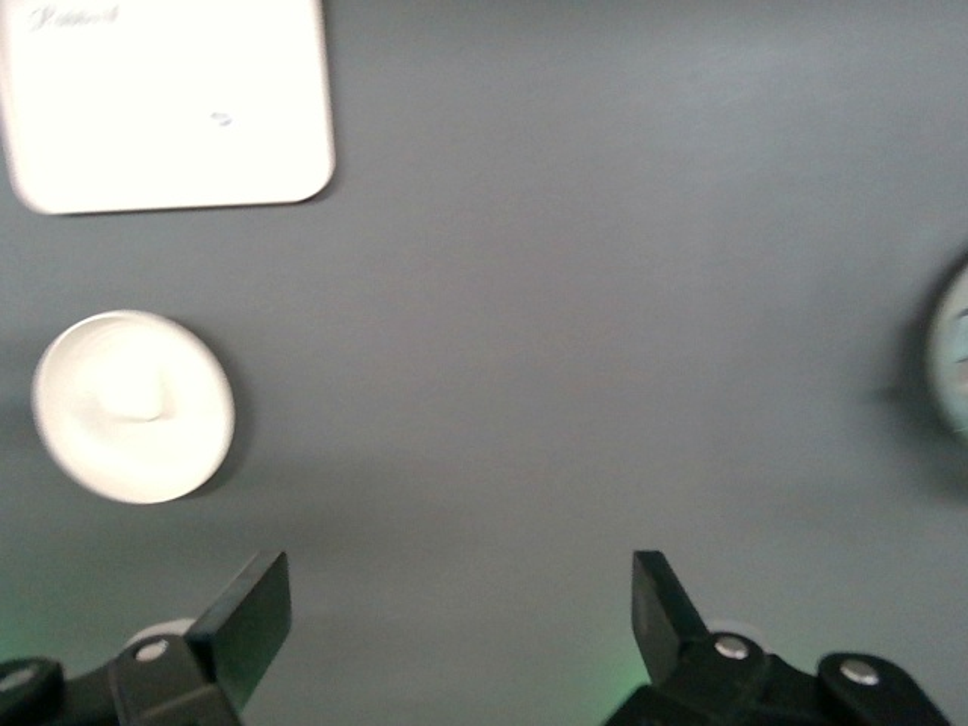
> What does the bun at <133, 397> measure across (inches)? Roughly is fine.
8 in
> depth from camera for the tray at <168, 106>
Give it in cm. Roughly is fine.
55 cm
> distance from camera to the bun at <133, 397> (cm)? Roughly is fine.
60 cm
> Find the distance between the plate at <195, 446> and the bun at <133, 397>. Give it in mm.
80 mm
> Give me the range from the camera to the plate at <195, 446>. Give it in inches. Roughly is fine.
24 in
